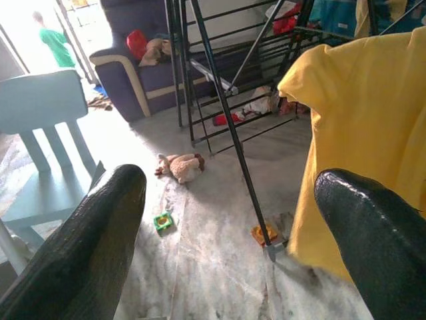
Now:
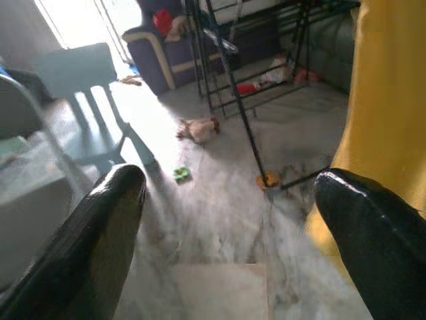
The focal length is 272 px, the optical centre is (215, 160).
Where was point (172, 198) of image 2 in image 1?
[154, 255]
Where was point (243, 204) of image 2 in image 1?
[241, 263]
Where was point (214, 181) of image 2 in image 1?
[203, 231]
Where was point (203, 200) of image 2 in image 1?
[192, 258]
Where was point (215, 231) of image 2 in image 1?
[210, 301]
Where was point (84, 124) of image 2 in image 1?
[42, 166]
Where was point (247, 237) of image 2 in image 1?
[249, 309]
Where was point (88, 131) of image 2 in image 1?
[49, 175]
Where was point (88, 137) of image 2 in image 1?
[48, 183]
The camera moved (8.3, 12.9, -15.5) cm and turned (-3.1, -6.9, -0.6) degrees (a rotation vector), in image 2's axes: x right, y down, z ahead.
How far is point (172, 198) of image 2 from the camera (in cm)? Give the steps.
Same point in image 1: (154, 255)
Lens distortion: small
Corrected for the turn = (154, 255) rotated by (3.1, 6.9, 0.6) degrees = (188, 237)
Shift in y = 237 - 198 = 39 px
Pixels from centre = 237 - 160 = 77 px
Depth = (focal length * move down - pixels from centre * move ahead) / shift = (272 * 12.9 - 77 * (-15.5)) / 39 = (3508.8 - (-1193.5)) / 39 = 4702.3 / 39 = 120.6 cm
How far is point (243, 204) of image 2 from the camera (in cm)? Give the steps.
Same point in image 1: (241, 263)
Lens distortion: small
Corrected for the turn = (241, 263) rotated by (3.1, 6.9, 0.6) degrees = (273, 249)
Shift in y = 249 - 204 = 45 px
Pixels from centre = 249 - 160 = 89 px
Depth = (focal length * move down - pixels from centre * move ahead) / shift = (272 * 12.9 - 89 * (-15.5)) / 45 = (3508.8 - (-1379.5)) / 45 = 4888.3 / 45 = 108.6 cm
